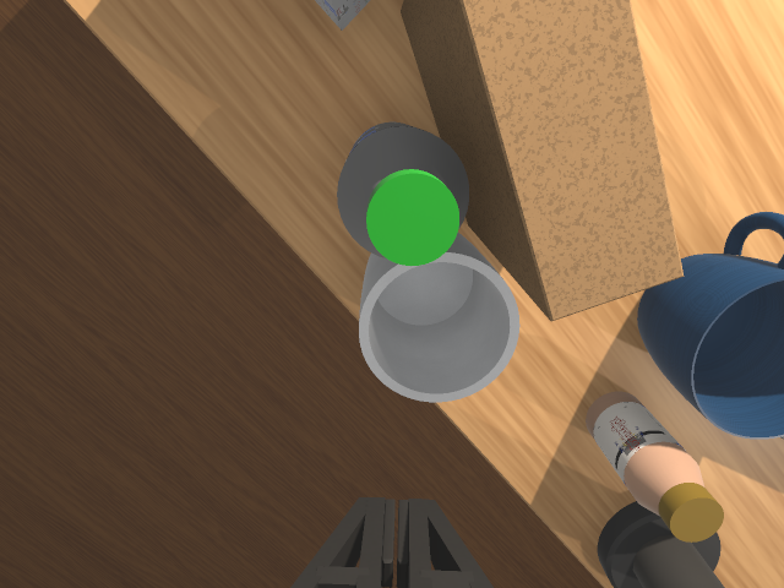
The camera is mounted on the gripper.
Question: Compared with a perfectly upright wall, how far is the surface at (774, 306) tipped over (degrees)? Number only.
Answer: 11

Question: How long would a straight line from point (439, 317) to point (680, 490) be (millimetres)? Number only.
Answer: 172

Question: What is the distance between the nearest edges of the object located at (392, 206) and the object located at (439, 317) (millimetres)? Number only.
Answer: 6

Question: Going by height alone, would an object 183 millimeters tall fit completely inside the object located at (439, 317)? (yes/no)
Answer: No.

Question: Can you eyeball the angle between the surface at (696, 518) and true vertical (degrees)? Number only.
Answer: 90

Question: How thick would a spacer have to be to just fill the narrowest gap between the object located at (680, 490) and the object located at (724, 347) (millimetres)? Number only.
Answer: 25

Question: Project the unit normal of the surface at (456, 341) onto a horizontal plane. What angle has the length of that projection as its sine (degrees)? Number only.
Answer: 88

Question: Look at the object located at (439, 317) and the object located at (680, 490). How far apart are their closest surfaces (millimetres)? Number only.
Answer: 119

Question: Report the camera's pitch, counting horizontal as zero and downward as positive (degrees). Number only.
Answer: 72

